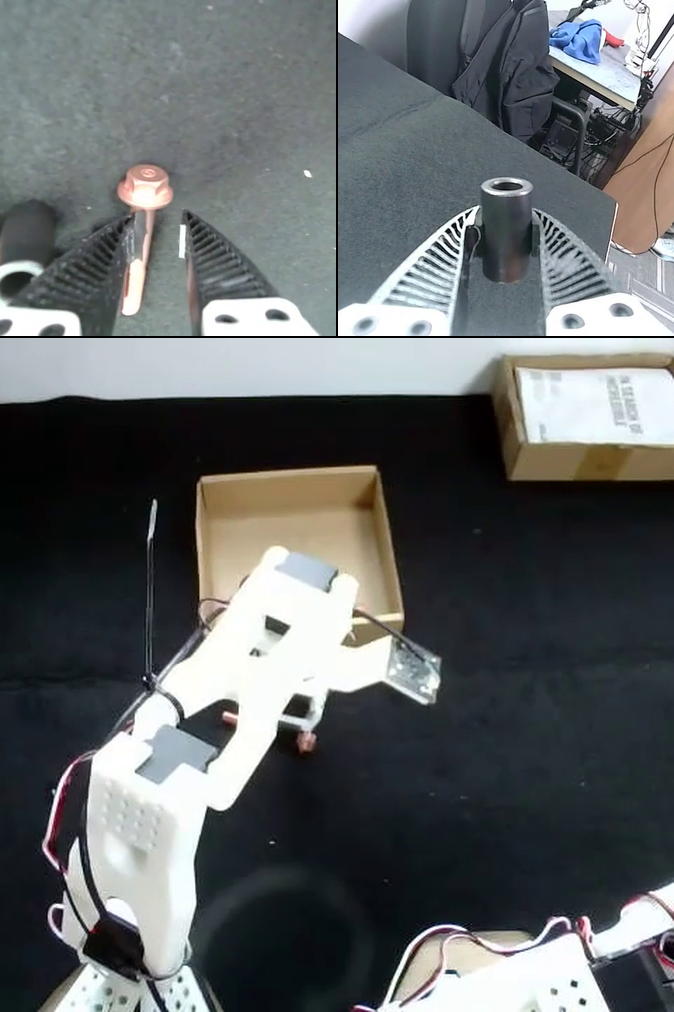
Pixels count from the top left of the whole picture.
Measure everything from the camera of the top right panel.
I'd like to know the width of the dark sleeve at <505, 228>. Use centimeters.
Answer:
2 centimeters
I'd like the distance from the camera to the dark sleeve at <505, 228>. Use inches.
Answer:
5 inches
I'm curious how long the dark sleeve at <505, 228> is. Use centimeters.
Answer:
4 centimeters
